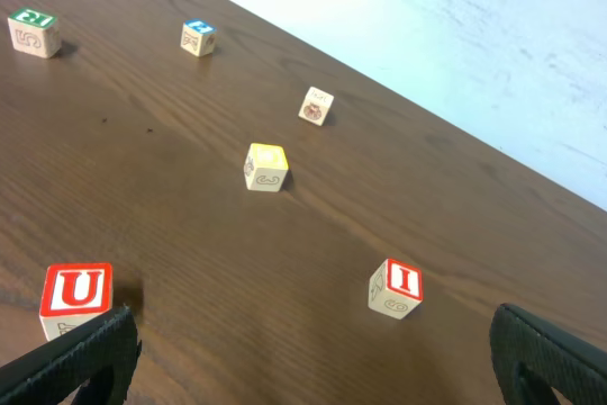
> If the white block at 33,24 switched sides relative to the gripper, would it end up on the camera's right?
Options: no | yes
yes
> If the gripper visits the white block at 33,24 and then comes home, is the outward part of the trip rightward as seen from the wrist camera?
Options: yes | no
no
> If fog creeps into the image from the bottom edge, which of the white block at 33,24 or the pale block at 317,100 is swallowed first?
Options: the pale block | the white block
the pale block
